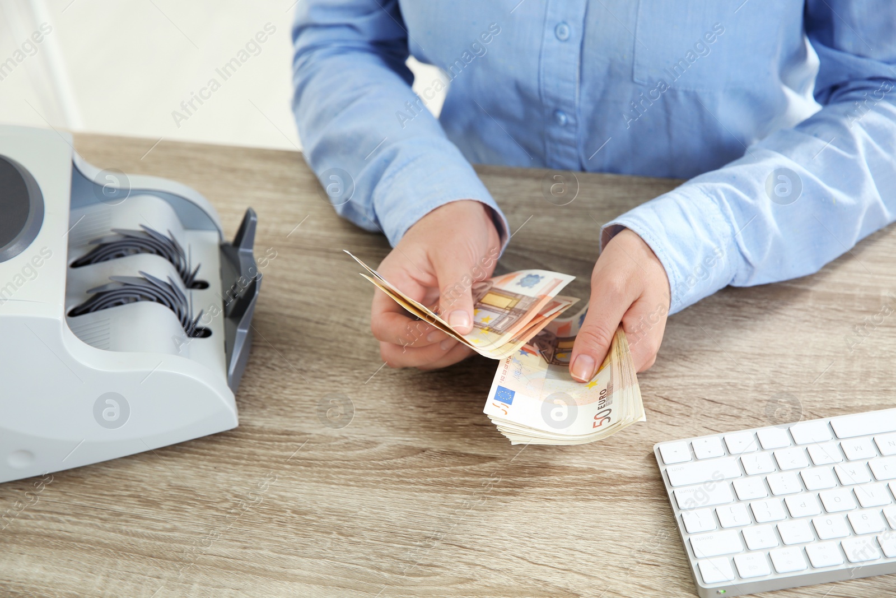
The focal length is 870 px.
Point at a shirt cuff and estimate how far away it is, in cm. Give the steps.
Location: (429, 196)
Edges: (374, 198), (490, 196)
Size in the image = sqrt((490 - 374)^2 + (198 - 196)^2) = 116 px
True size ≈ 8.3 cm
Distance from the camera = focal length * true size / size in the image = 870 * 8.3 / 116 = 62.3 cm
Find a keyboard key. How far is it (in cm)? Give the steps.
Location: (703, 472)
Edges: (668, 475), (739, 466)
Size in the image = sqrt((739 - 668)^2 + (475 - 466)^2) = 72 px
True size ≈ 3.9 cm
Distance from the camera = focal length * true size / size in the image = 870 * 3.9 / 72 = 47.1 cm
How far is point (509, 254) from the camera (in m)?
0.63
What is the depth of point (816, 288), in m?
0.59
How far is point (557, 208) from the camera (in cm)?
66.7
